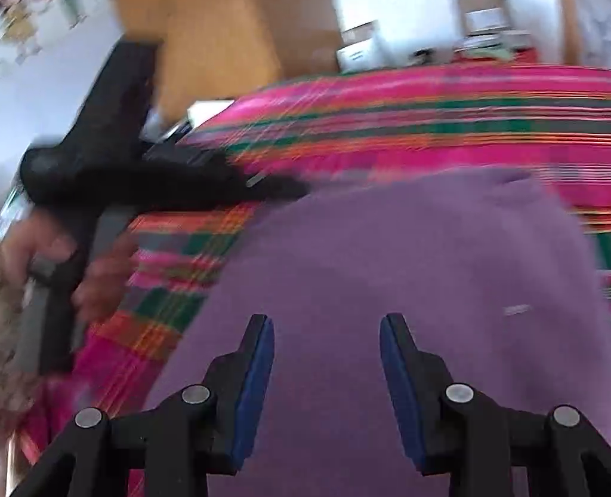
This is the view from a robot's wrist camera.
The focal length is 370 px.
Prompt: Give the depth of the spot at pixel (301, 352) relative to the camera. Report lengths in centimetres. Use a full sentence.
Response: The depth of the spot at pixel (301, 352) is 16.5 centimeters.

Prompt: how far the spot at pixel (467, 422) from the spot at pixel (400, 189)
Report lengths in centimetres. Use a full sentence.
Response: The vector from the spot at pixel (467, 422) to the spot at pixel (400, 189) has a length of 18.0 centimeters.

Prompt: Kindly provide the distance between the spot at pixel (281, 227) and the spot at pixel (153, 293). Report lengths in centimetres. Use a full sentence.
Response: The actual distance between the spot at pixel (281, 227) and the spot at pixel (153, 293) is close to 15.2 centimeters.

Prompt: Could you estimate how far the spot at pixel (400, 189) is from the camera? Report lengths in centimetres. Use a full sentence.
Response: In camera coordinates, the spot at pixel (400, 189) has a depth of 22.6 centimeters.

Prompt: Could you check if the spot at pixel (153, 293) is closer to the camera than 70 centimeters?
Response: Yes.

